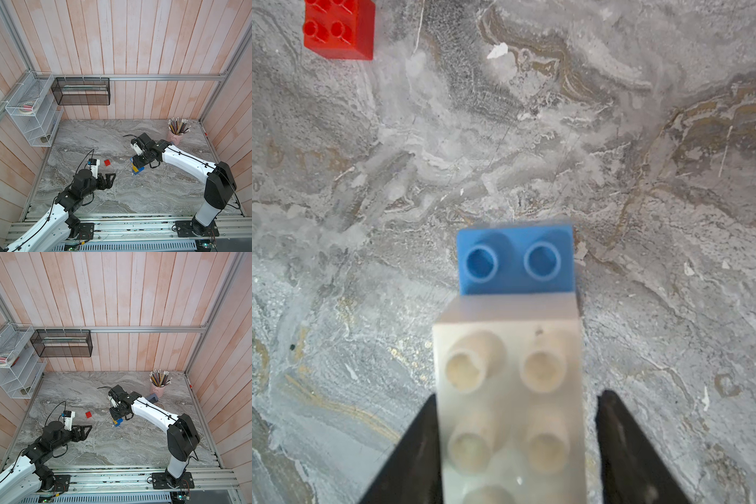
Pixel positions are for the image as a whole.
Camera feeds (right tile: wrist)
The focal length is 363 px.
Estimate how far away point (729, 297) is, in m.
0.202
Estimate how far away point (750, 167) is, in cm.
19.8
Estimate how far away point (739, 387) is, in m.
0.203
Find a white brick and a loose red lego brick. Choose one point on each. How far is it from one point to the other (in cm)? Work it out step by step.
White brick: pixel (514, 411), depth ≈ 7.6 cm
Loose red lego brick: pixel (338, 23), depth ≈ 20.1 cm
Offset in the image plane ≈ 16.9 cm
Depth offset = 20.1 - 7.6 = 12.5 cm
Straight-line distance = √(offset in the image plane² + depth offset²) = √(16.9² + 12.5²) = 21.0 cm
